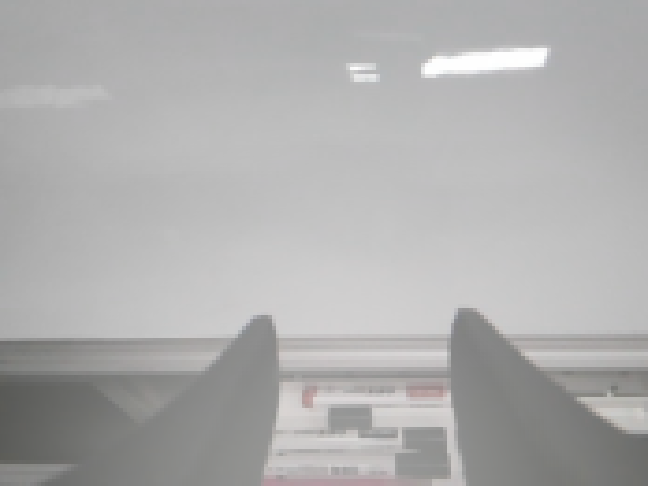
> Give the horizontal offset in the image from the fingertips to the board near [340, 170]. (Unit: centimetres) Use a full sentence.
The lateral move that lines the hand up with the board near [340, 170] is 1.1 cm to the left.
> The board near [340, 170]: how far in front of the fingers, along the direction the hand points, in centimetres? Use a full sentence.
The approach-axis offset between the TCP and the board near [340, 170] is 15.3 cm.
